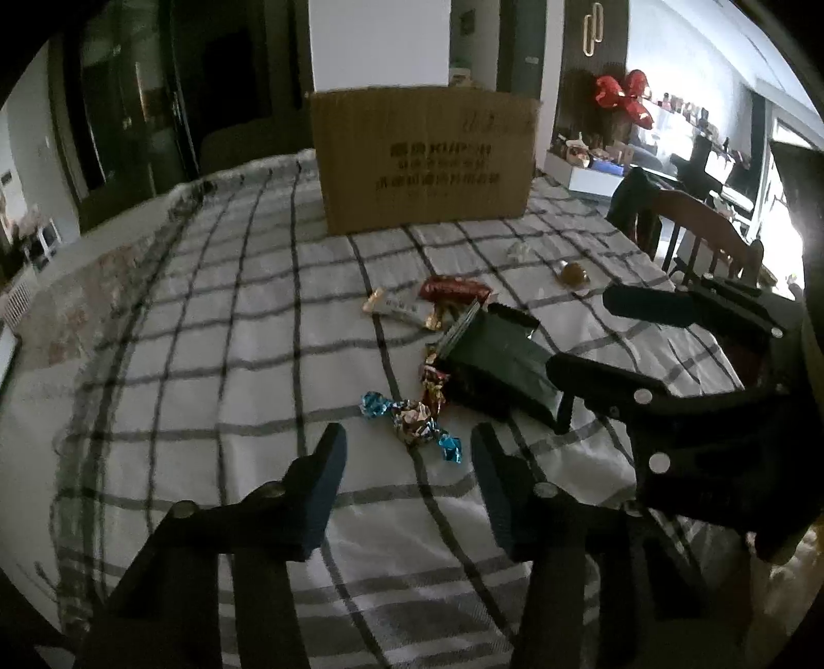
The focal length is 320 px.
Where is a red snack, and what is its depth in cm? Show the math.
Pixel: (439, 288)
Edge pixels: (420, 288), (491, 292)
Span in the image = sqrt((491 - 420)^2 + (292 - 288)^2) = 71 px
Physical span ≈ 5.2 cm
Depth = focal length * physical span / span in the image = 320 * 5.2 / 71 = 23.4 cm
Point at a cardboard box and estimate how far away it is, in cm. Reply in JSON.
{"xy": [430, 154], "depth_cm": 26.0}
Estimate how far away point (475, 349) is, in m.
0.178
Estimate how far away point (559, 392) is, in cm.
17.4
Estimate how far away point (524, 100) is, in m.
0.225
